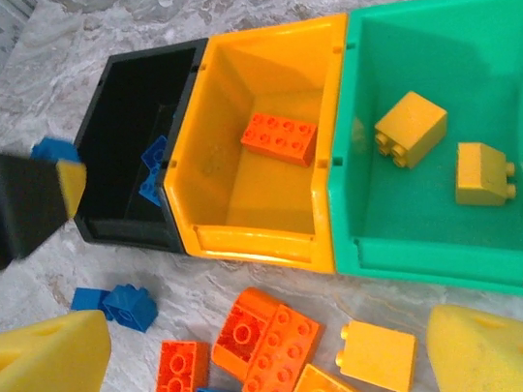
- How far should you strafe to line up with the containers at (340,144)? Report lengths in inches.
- 1.8 in to the right.
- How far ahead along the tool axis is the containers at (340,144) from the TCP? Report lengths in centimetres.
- 14.8 cm along the approach axis.
